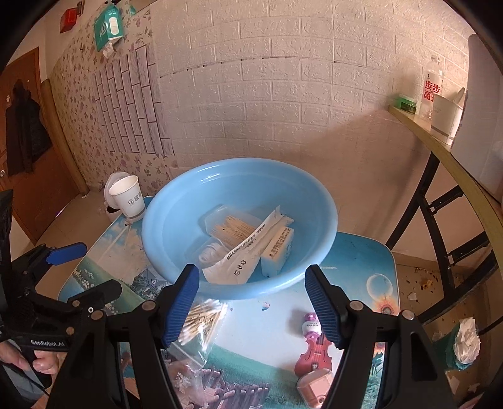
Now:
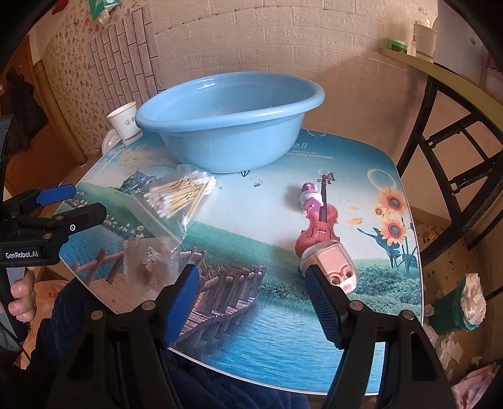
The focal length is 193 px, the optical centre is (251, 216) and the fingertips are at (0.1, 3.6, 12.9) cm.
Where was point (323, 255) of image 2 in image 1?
[315, 384]
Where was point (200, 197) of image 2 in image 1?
[215, 323]
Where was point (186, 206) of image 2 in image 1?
[203, 331]
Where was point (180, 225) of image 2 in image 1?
[201, 354]
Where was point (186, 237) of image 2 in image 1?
[206, 361]
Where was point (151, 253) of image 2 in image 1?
[181, 379]
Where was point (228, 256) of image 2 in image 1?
[241, 375]
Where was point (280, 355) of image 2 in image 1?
out of view
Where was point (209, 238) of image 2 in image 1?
[225, 360]
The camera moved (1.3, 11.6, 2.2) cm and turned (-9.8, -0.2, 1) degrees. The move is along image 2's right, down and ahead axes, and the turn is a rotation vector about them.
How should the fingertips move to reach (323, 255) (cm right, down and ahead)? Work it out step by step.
Match in image 1: (315, 384)
Lens distortion: too large to triangulate
Depth ≈ 13.6 cm
Right of the camera ≈ 5.4 cm
Down from the camera ≈ 2.9 cm
From the fingertips = (right, down, depth) − fingertips = (5.4, 2.9, 13.6) − (0.1, 3.6, 12.9) = (5.3, -0.7, 0.7) cm
Is that point where the fingertips would close? no
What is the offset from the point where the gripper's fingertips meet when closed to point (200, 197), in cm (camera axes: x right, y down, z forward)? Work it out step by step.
Match in image 1: (215, 323)
Lens distortion: too large to triangulate
Depth ≈ 20.1 cm
Right of the camera ≈ -5.5 cm
Down from the camera ≈ -2.0 cm
From the fingertips = (right, down, depth) − fingertips = (-5.5, -2.0, 20.1) − (0.1, 3.6, 12.9) = (-5.6, -5.6, 7.2) cm
Is that point where the fingertips would close? no
